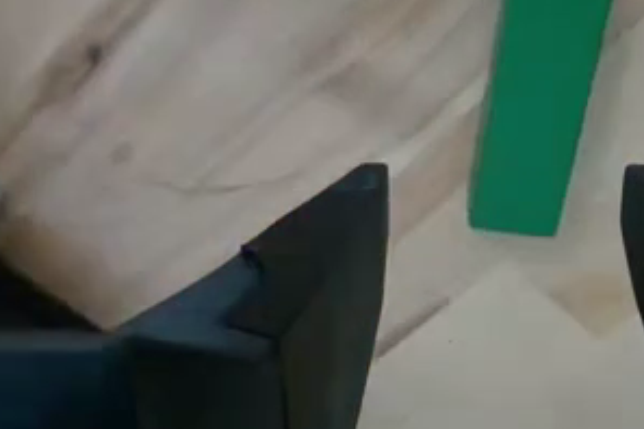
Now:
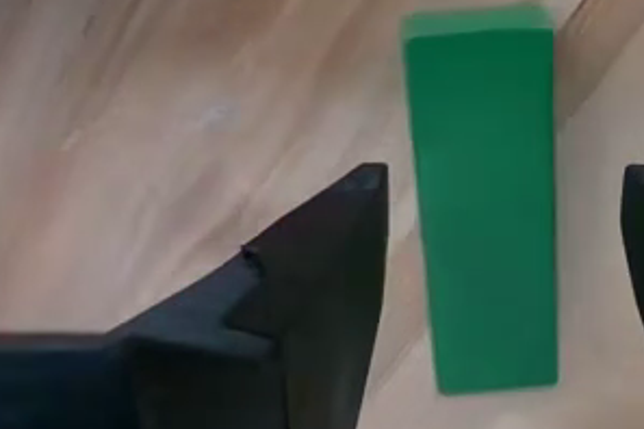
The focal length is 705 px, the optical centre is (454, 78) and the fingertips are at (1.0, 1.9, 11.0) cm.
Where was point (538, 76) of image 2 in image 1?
[599, 9]
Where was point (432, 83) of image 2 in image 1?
out of view
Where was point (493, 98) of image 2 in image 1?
[571, 14]
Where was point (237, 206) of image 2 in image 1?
[351, 64]
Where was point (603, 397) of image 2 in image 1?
[579, 268]
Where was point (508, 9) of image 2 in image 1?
out of view
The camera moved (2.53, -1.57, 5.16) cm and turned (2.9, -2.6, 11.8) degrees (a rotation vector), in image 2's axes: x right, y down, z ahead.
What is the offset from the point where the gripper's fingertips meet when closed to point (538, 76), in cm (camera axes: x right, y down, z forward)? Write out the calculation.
Match in image 1: (599, 9)
Lens distortion: small
Corrected for the turn = (599, 9) rotated by (-2.9, 2.6, -11.8) degrees = (618, 13)
Shift in x = 618 − 538 = 80 px
Pixels from centre = 618 − 454 = 164 px
Depth = (focal length × move right − pixels from centre × move ahead) / shift = (705 × 2.53 − 164 × 5.16) / 80 = (1783.65 − 846.24) / 80 = 937.41 / 80 = 11.7 cm
Right of the camera = (x − centre x) × depth / focal length = (538 − 454) × 11.7 / 705 = 1.4 cm
Down from the camera = (y − centre y) × depth / focal length = (76 − 78) × 11.7 / 705 = 0.0 cm
Offset = (right, down, depth) − fingertips = (1.4, 0.0, 11.7) − (1.0, 1.9, 11.0) = (0.4, -1.9, 0.7) cm
Between the fingers? maybe
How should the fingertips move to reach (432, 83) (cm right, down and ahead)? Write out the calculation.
Match in image 1: out of view, so can't triangulate
Depth ≈ 11.5 cm
Right of the camera = (x − centre x) × depth / focal length = (432 − 454) × 11.5 / 705 = -0.4 cm
Down from the camera = (y − centre y) × depth / focal length = (83 − 78) × 11.5 / 705 = 0.1 cm
Offset = (right, down, depth) − fingertips = (-0.4, 0.1, 11.5) − (1.0, 1.9, 11.0) = (-1.4, -1.8, 0.5) cm
Between the fingers? maybe
